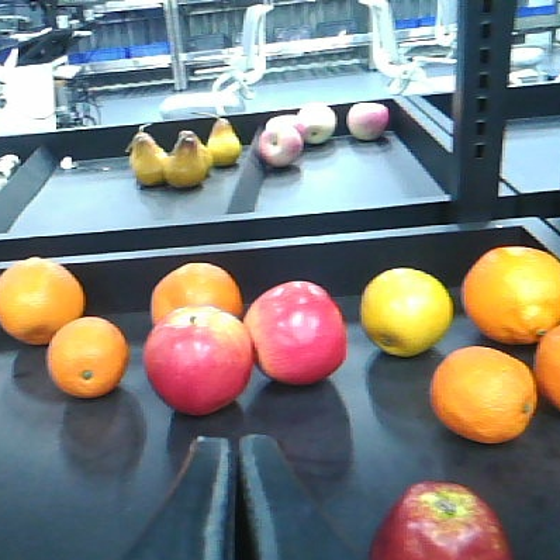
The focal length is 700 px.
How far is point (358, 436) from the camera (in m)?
0.561
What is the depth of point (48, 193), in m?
1.328
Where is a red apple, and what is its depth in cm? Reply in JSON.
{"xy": [439, 542], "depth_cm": 36.0}
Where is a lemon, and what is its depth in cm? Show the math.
Location: (405, 303)
Endpoints: (373, 278), (436, 341)
Size in the image = √((436 − 373)² + (341 − 278)²) = 89 px
True size ≈ 8.1 cm
Distance = focal length × true size ÷ size in the image = 700 × 8.1 ÷ 89 = 63.7 cm
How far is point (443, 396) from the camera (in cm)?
52.6
